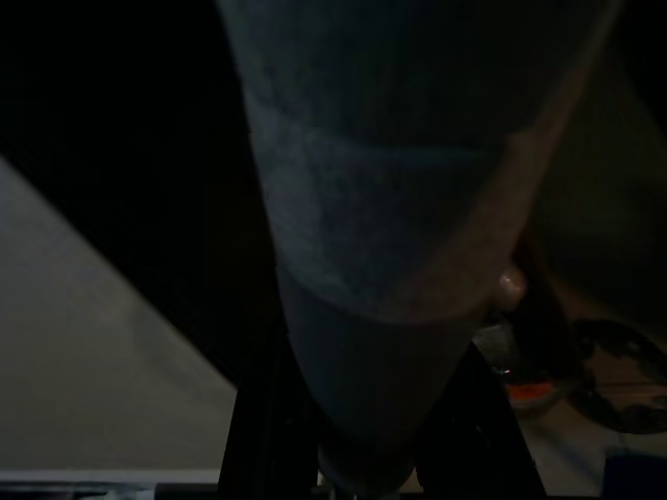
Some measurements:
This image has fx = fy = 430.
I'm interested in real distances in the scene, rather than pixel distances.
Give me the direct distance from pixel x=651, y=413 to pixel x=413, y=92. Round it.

I'd say 82 centimeters.

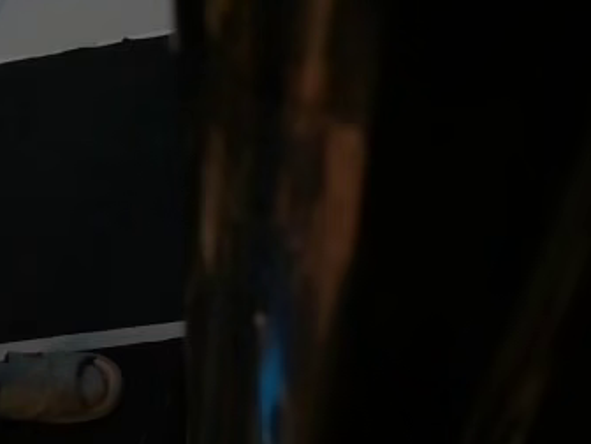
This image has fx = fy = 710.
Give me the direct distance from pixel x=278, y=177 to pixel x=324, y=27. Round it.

I'd say 3 centimeters.

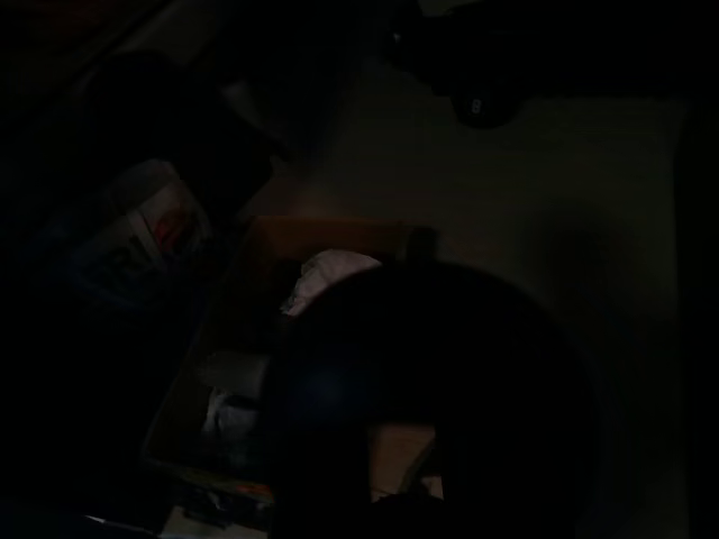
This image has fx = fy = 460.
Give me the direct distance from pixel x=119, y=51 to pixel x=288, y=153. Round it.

I'd say 42 centimeters.

